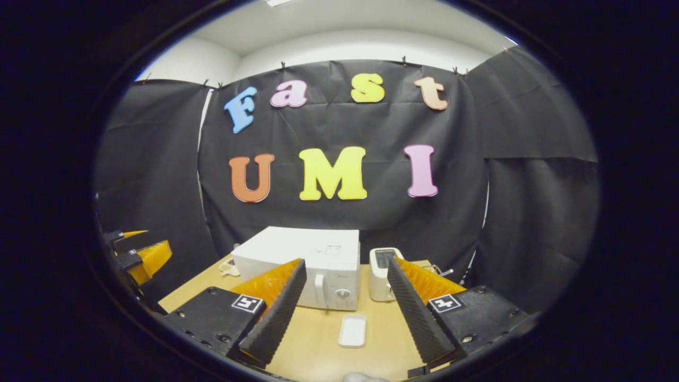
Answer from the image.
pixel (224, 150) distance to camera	850 mm.
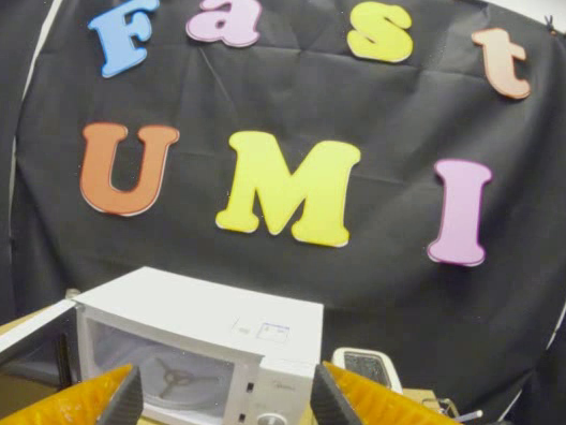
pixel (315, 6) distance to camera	889 mm.
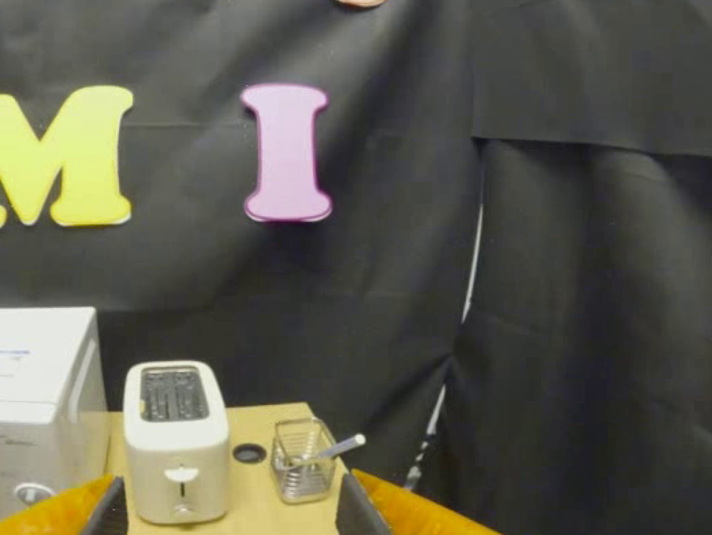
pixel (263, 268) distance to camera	819 mm.
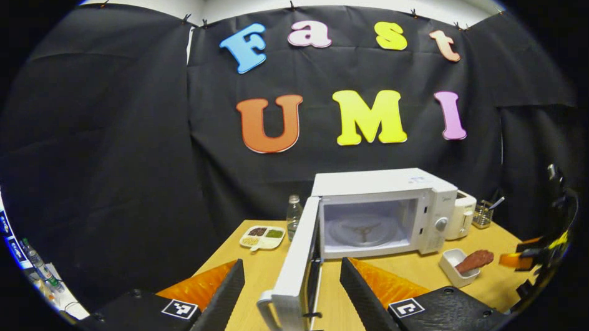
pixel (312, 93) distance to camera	895 mm.
